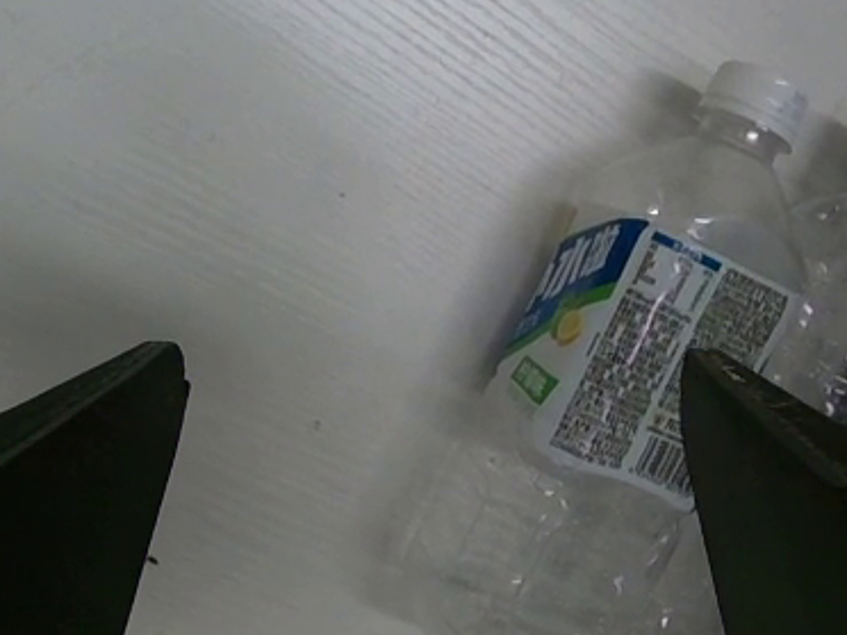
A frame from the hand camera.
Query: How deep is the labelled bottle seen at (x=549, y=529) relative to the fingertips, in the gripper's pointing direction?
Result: 24 millimetres ahead.
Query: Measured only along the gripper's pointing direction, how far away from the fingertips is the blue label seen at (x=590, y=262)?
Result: 83 millimetres in the pointing direction.
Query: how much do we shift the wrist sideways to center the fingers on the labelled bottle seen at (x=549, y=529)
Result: Estimate: 32 millimetres to the right.
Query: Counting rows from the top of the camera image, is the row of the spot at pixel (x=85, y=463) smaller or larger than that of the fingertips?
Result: The row number is larger for the spot at pixel (x=85, y=463).
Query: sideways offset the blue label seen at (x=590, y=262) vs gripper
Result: From here, 43 millimetres to the right.
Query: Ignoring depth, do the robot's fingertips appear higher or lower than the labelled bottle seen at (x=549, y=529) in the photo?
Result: In the photo, the robot's fingertips appear higher than the labelled bottle seen at (x=549, y=529).
